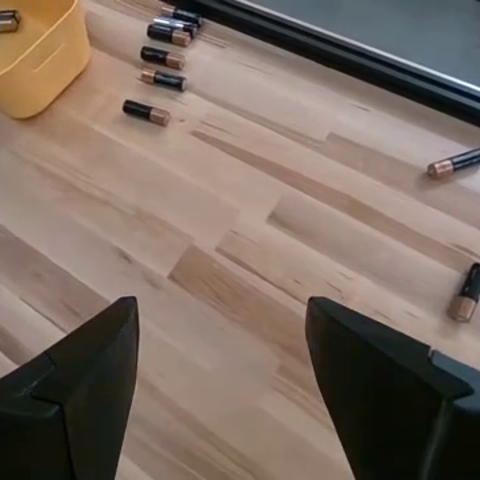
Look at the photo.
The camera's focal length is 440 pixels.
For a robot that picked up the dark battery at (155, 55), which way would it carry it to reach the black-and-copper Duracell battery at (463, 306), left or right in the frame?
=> Right
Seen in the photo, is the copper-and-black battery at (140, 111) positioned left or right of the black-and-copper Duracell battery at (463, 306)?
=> Left
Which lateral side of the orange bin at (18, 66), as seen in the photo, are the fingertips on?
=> Right
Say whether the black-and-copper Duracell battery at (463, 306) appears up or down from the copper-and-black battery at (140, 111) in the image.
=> Down
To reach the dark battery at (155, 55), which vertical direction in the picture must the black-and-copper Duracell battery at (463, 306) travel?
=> Up
